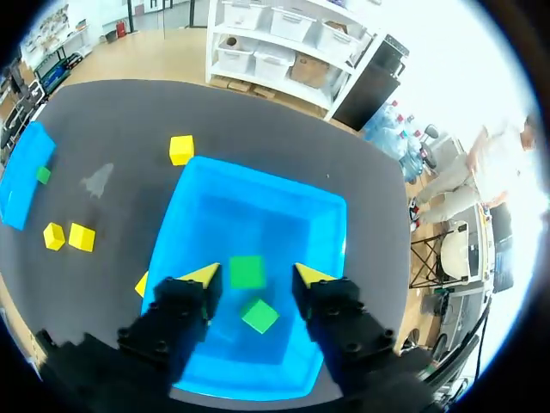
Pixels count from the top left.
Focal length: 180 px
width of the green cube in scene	1.3 inches
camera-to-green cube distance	6.8 inches
